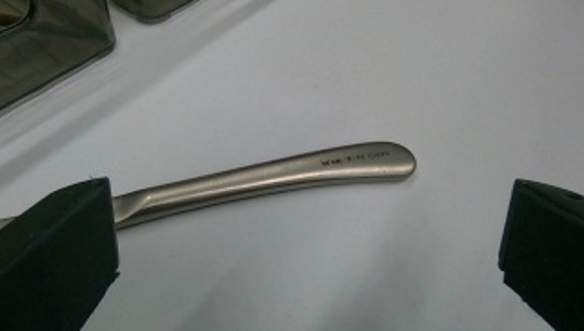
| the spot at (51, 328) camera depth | 6 cm |
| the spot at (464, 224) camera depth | 16 cm |
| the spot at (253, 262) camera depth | 14 cm |
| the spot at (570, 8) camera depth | 27 cm |
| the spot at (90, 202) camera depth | 8 cm |
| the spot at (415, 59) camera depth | 22 cm |
